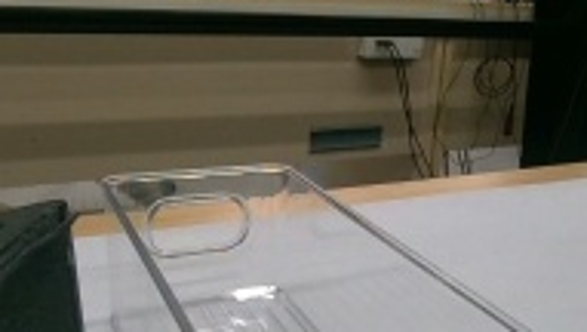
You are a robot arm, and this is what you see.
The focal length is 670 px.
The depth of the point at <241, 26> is 1.21 metres.
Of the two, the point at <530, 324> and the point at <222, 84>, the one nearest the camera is the point at <530, 324>.
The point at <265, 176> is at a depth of 0.34 metres.
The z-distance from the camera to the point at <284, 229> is 0.34 metres.
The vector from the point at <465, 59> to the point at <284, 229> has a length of 1.60 metres.
